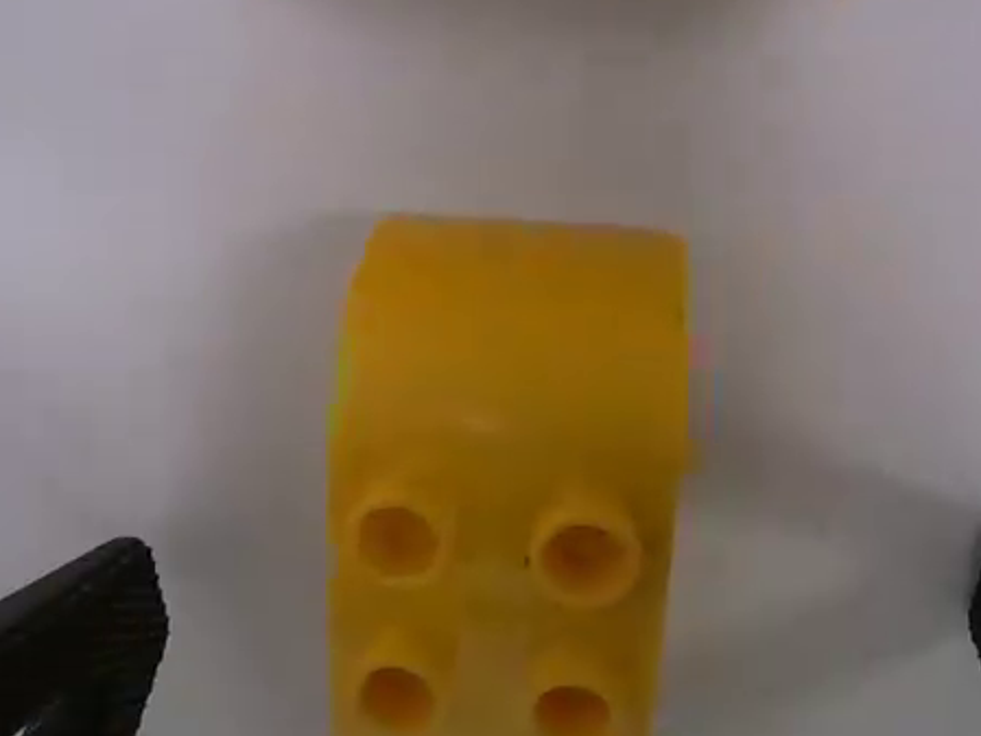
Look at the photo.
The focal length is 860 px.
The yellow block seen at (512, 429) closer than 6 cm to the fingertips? yes
